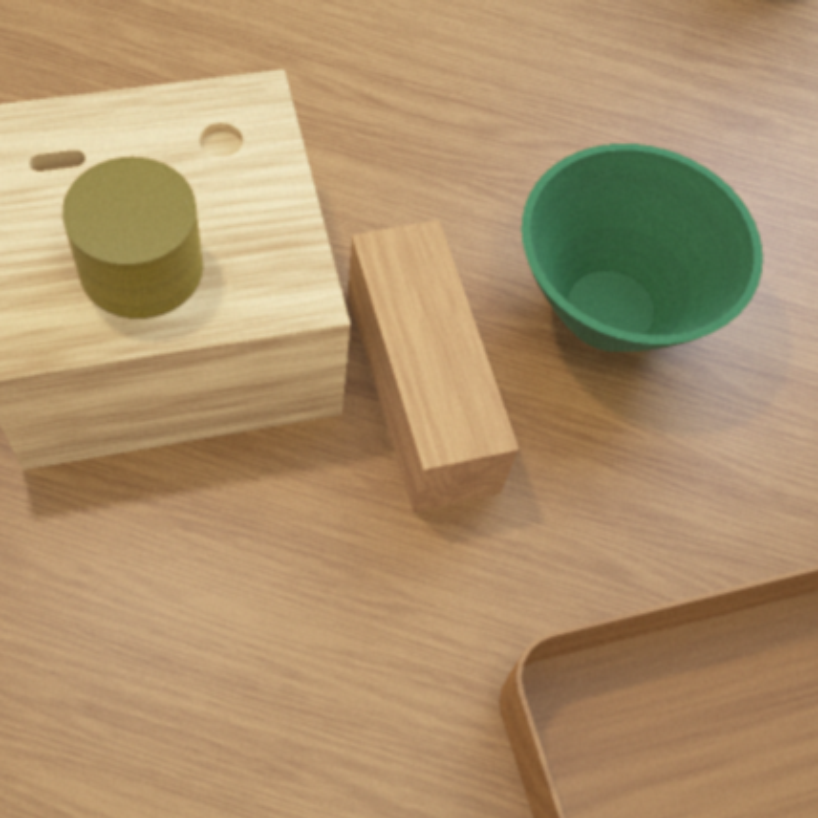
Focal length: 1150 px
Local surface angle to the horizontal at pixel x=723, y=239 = 64 deg
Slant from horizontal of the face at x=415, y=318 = 0 deg
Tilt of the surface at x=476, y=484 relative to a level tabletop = 90 deg
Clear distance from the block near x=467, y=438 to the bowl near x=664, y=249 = 0.029 meters
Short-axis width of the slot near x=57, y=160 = 0.009 meters
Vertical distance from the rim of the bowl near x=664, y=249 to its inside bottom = 0.052 meters
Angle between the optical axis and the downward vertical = 29 deg
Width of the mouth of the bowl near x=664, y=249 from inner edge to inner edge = 0.095 meters
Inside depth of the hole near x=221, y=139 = 0.006 meters
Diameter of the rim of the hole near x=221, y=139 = 0.018 meters
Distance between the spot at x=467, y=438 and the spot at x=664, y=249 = 0.149 meters
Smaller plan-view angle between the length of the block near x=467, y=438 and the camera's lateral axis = 74 deg
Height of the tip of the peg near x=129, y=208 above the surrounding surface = 0.035 meters
